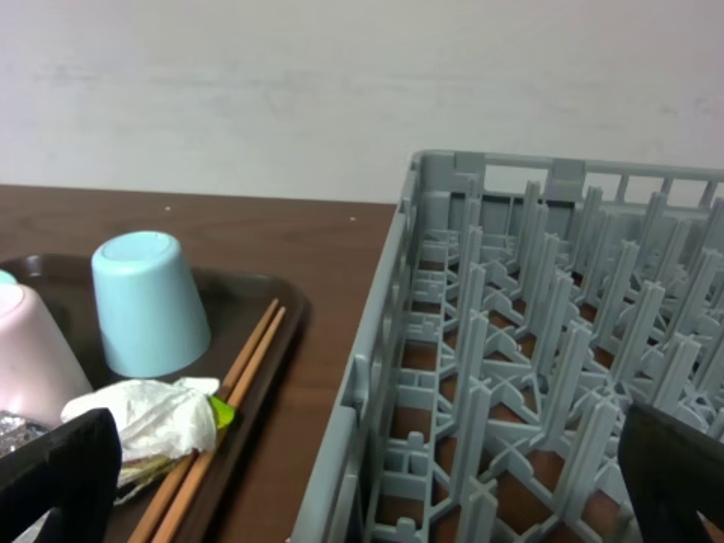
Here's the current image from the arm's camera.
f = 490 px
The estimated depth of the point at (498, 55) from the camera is 51.3 centimetres.
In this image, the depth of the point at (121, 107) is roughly 58.5 centimetres.
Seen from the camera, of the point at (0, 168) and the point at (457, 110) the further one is the point at (0, 168).
